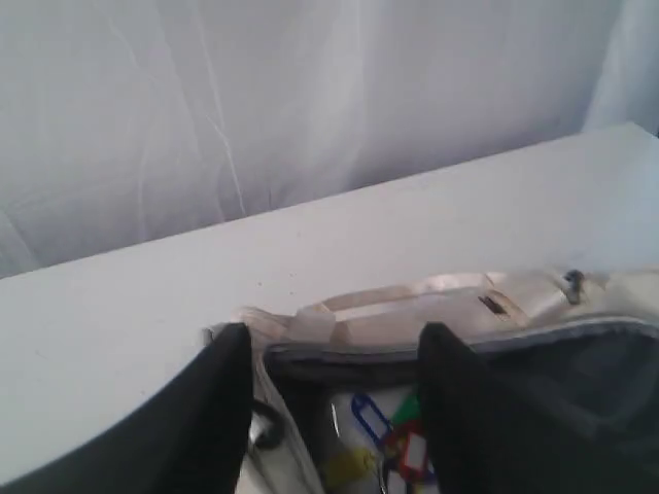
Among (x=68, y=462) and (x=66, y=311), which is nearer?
(x=68, y=462)

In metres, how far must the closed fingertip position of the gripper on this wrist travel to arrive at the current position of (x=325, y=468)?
0.35

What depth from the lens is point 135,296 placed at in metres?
0.65

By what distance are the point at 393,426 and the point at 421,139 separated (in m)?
0.54

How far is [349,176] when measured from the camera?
2.858 ft

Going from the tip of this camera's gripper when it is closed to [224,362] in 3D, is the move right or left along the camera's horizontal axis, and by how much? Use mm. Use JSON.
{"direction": "left", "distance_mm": 23}

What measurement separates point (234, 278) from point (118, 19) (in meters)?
0.34

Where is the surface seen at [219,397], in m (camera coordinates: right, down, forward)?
(-0.022, 0.035, 0.102)

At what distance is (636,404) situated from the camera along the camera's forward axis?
380 mm

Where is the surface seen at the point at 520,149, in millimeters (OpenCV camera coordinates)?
(346, -133, 915)

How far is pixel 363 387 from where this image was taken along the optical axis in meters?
0.47

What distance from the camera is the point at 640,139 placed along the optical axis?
92.5cm

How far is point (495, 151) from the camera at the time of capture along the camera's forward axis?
3.098 ft

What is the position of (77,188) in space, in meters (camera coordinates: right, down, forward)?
(-0.352, -0.049, 0.718)

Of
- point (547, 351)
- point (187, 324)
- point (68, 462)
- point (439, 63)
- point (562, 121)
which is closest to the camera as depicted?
point (68, 462)

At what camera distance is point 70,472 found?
0.208ft

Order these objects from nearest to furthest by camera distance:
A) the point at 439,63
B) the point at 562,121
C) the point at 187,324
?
1. the point at 187,324
2. the point at 439,63
3. the point at 562,121

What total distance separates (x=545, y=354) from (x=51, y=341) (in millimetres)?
535

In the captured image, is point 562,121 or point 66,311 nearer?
point 66,311

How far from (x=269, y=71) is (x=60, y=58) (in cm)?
25.7

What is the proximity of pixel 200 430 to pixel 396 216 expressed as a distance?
68.9cm

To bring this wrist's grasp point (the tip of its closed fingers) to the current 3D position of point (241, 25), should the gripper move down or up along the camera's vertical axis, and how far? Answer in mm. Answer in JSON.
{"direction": "up", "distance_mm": 287}

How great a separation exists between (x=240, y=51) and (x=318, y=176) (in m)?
0.25

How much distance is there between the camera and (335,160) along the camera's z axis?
2.761 ft

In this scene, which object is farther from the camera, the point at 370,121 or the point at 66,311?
the point at 370,121

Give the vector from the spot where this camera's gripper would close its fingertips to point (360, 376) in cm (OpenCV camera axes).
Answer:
(2.8, 10.8, 34.6)

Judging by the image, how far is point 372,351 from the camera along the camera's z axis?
0.44 m
